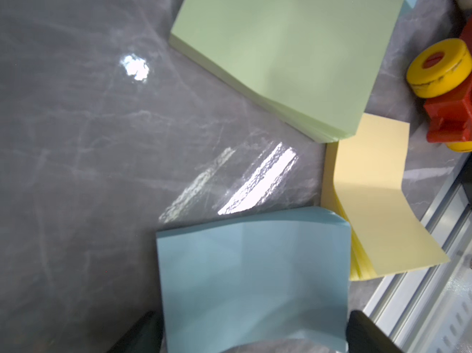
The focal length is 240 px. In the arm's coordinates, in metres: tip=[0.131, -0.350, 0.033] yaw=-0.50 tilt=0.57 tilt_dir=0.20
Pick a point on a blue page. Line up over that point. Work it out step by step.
Blue page: pixel (254, 275)
Where the gripper would land: (249, 314)
Gap right in the image ≈ 0.002 m
Gap up in the image ≈ 0.016 m
Image right, in the arm's axes = (cos(yaw), sin(yaw)) = (cos(-0.50), sin(-0.50)) = (0.878, -0.479)
Image up, in the arm's axes = (-sin(yaw), cos(yaw)) = (0.479, 0.878)
Move = gap right · image right + gap up · image up = 0.002 · (0.878, -0.479) + 0.016 · (0.479, 0.878) = (0.009, 0.013) m
Goal = tip + move = (0.131, -0.350) + (0.009, 0.013) = (0.140, -0.337) m
Distance to move = √(0.009² + 0.013²) = 0.016 m
Lined up before the move (within 0.02 m)? 0.016 < 0.02, so yes
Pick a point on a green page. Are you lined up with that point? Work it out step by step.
Green page: pixel (290, 37)
Where the gripper would land: (249, 314)
Gap right in the image ≈ 0.017 m
Gap up in the image ≈ 0.105 m
Image right, in the arm's axes = (cos(yaw), sin(yaw)) = (cos(-0.50), sin(-0.50)) = (0.878, -0.479)
Image up, in the arm's axes = (-sin(yaw), cos(yaw)) = (0.479, 0.878)
Move = gap right · image right + gap up · image up = 0.017 · (0.878, -0.479) + 0.105 · (0.479, 0.878) = (0.065, 0.084) m
Goal = tip + move = (0.131, -0.350) + (0.065, 0.084) = (0.196, -0.266) m
Distance to move = √(0.065² + 0.084²) = 0.106 m
Lined up (within 0.02 m)? 0.106 ≥ 0.02, so no
